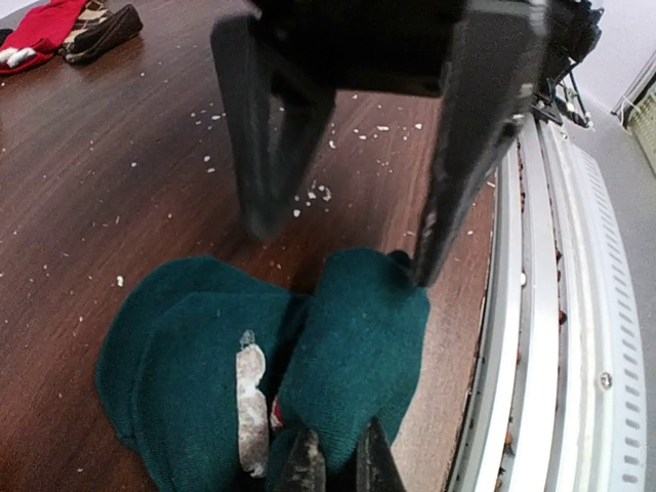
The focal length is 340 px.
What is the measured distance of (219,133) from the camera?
187 mm

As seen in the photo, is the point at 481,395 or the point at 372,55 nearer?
the point at 372,55

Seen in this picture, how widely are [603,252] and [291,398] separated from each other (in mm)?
254

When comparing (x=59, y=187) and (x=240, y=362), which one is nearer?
(x=240, y=362)

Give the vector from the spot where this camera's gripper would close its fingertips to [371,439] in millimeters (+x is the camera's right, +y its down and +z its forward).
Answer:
(7, -7, -17)

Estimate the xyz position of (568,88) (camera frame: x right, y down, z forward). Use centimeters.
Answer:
(35.5, -25.8, 40.6)

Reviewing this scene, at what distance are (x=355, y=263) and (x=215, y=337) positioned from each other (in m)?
0.06

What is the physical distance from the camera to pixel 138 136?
6.79 inches

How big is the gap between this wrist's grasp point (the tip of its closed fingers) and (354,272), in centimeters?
5.0

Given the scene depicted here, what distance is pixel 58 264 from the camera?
0.394ft

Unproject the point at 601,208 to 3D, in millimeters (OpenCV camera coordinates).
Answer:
(239, -43, 248)

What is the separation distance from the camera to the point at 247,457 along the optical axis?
9.3 centimetres

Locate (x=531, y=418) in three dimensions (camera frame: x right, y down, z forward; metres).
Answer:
(0.090, 0.076, 0.131)

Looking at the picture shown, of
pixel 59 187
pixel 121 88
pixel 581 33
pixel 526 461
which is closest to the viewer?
pixel 526 461

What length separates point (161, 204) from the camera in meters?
0.15

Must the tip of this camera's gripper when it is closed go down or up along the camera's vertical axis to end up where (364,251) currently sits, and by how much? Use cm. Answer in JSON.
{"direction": "up", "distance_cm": 5.4}

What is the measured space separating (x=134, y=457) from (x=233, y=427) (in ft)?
0.13

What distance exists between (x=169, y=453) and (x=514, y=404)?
142mm

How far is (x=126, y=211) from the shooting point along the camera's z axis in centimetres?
14.4

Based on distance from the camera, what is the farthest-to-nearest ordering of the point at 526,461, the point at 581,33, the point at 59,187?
the point at 581,33 > the point at 59,187 > the point at 526,461

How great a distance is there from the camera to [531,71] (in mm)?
66

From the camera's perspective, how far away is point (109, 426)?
0.09m

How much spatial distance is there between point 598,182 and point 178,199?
0.36 metres

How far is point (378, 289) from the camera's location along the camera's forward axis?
0.349 ft

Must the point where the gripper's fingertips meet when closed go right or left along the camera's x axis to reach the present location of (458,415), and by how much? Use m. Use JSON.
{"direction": "right", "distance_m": 0.050}

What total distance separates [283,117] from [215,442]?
0.416ft
